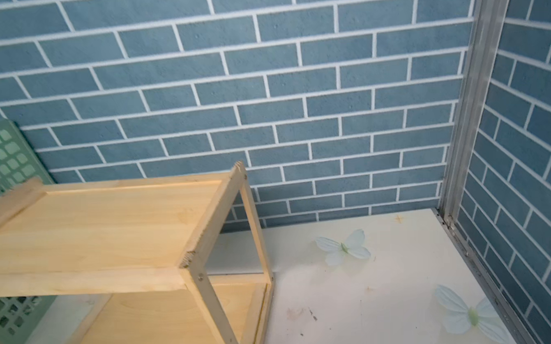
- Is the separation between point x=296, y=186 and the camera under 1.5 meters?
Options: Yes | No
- Yes
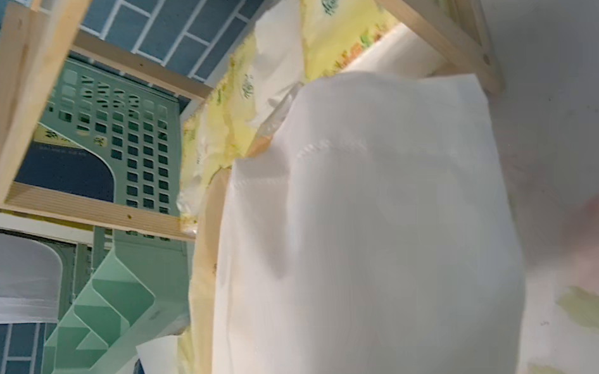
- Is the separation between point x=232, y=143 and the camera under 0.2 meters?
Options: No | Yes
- No
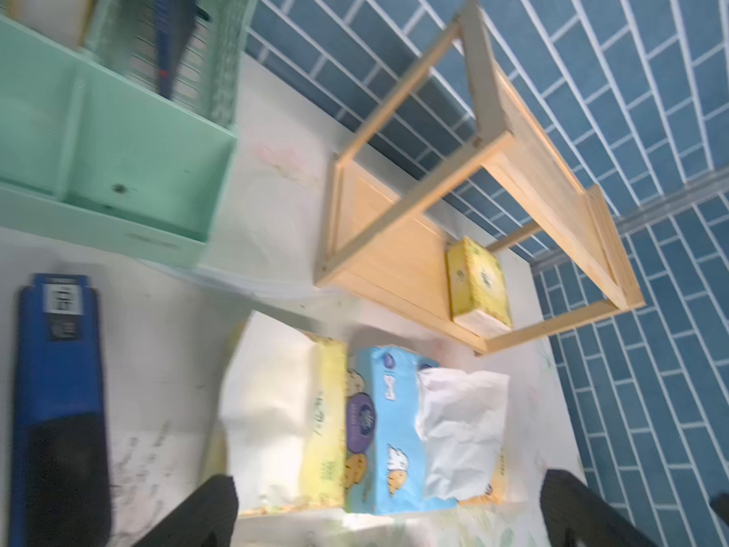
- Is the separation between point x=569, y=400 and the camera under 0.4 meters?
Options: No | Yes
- No
